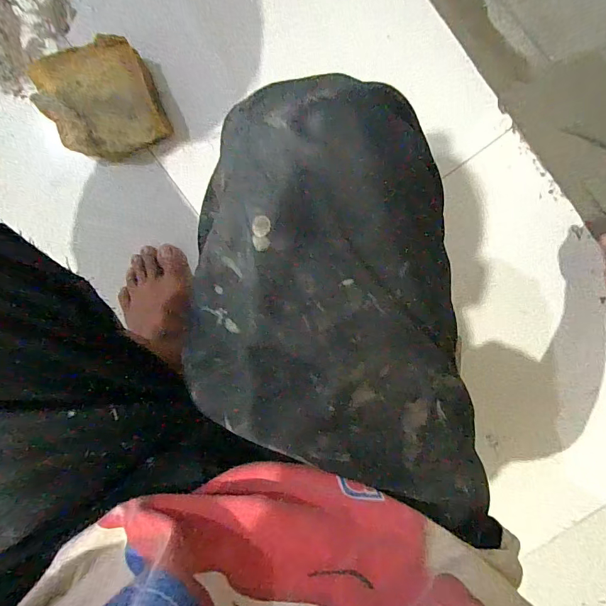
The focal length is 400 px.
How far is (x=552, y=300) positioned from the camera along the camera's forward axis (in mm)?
630

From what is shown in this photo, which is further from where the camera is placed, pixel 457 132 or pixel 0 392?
pixel 457 132

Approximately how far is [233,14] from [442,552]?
2.393 ft

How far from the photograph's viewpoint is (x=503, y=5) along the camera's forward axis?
1.544 ft

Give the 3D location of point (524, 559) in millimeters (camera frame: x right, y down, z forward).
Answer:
(360, 417, 652)

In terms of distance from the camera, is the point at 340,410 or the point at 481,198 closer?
the point at 340,410

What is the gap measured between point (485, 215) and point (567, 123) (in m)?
0.151

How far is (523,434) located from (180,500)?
62.3cm

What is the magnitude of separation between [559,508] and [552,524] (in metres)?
0.029

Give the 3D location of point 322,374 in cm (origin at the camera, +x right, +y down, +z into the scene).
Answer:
(1.1, 4.2, 23.2)

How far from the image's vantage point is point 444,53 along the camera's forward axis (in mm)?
570

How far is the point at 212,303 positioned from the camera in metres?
0.280

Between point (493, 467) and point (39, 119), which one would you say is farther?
point (493, 467)

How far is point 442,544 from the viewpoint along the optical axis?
0.810ft

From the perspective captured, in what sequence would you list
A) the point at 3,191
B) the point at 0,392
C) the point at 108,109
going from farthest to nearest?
the point at 3,191
the point at 108,109
the point at 0,392

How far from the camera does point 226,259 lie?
0.812 feet

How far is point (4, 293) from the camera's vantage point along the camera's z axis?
0.294 m

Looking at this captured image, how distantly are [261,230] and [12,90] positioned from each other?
60.6cm

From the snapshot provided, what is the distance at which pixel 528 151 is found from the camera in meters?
0.588

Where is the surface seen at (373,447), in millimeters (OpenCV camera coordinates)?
(44, 90, 249)

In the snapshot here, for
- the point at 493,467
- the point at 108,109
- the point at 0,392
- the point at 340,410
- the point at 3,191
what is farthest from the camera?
the point at 493,467

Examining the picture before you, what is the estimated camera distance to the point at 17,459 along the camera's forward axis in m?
0.274
